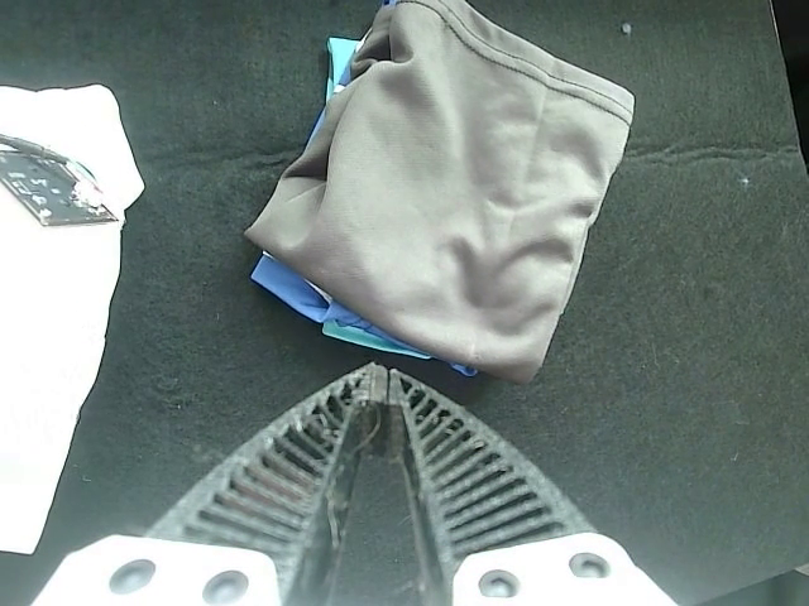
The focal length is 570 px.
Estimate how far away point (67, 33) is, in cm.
30.2
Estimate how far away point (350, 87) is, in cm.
29.6
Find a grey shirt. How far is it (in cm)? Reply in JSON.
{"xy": [468, 203], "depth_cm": 30.0}
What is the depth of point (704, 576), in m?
0.38
